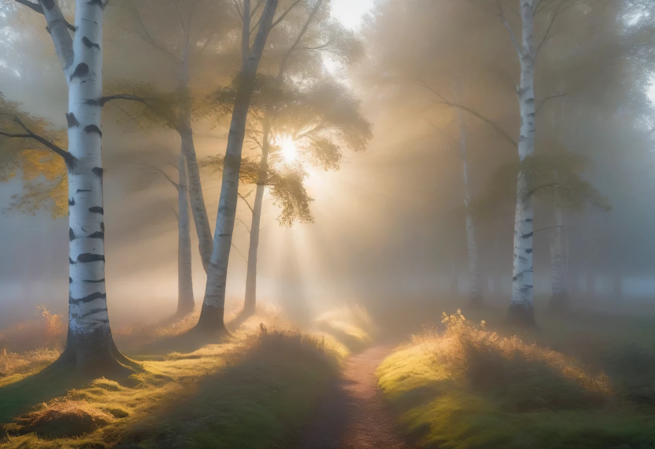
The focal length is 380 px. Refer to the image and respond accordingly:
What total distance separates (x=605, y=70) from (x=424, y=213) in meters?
15.6

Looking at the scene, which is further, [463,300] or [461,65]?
[463,300]

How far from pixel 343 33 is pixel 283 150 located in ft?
19.1

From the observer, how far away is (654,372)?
9.03 meters

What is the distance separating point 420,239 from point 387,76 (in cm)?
2136

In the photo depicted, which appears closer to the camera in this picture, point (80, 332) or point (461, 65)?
point (80, 332)

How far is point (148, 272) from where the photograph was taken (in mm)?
46312

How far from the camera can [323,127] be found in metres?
17.0

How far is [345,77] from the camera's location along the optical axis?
21672 mm

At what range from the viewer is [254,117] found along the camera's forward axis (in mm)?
13945

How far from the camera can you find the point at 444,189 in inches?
1059

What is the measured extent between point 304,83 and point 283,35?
2383 mm

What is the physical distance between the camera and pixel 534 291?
135ft

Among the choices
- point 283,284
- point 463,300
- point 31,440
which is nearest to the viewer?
point 31,440

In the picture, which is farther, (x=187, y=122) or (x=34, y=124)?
(x=187, y=122)

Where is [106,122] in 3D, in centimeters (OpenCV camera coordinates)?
(-989, -459, 1698)

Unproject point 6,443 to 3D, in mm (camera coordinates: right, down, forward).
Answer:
(-3728, 2549, 4410)

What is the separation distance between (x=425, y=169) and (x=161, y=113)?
20.8 meters

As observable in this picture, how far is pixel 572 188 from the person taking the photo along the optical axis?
12.1 meters

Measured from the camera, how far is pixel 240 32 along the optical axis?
55.8 ft

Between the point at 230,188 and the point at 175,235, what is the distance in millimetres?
27900

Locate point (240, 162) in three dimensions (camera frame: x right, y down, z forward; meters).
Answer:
(-2.84, -2.01, 12.35)

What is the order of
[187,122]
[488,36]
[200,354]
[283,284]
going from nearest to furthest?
1. [200,354]
2. [187,122]
3. [488,36]
4. [283,284]
